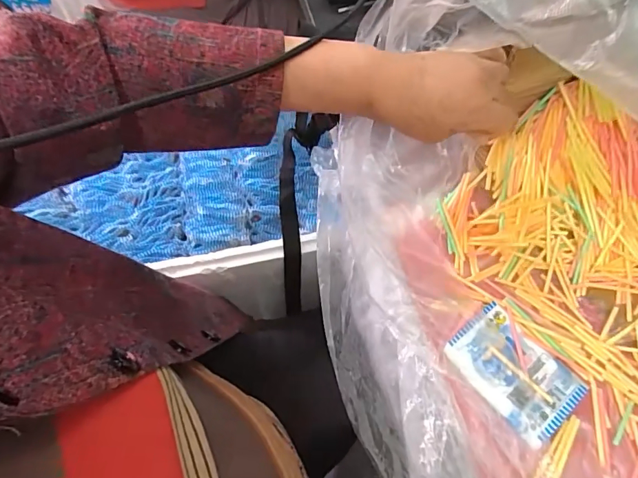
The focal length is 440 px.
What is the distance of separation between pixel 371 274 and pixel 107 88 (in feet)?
0.842

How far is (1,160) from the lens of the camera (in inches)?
9.47

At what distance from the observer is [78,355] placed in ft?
0.811

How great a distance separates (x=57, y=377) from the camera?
22.8 centimetres

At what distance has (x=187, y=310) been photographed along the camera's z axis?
438 mm

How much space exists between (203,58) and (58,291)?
0.583ft

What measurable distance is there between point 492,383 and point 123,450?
0.285 m

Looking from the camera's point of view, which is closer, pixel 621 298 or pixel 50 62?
pixel 50 62

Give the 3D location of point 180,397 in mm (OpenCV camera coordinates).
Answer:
(-96, 109, 300)

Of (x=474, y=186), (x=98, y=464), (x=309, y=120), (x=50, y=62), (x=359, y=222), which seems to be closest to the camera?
(x=98, y=464)

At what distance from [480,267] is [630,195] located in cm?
16.0

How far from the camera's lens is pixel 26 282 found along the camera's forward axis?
0.835 feet

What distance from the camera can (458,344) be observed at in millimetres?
379

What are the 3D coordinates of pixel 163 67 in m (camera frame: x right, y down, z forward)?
(-0.102, -0.112, 0.285)

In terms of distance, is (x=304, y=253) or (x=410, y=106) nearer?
(x=410, y=106)

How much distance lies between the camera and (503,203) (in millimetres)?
426

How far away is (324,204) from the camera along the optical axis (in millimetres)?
436

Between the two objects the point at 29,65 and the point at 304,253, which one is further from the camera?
the point at 304,253

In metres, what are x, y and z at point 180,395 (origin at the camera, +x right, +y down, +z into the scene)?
(-0.096, 0.109, 0.302)

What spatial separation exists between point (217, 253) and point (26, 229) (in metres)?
0.338

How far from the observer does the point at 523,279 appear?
0.423 metres

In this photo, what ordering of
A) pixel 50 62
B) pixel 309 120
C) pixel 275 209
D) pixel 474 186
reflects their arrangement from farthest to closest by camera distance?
pixel 275 209
pixel 309 120
pixel 474 186
pixel 50 62

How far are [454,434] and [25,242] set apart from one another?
0.327 meters
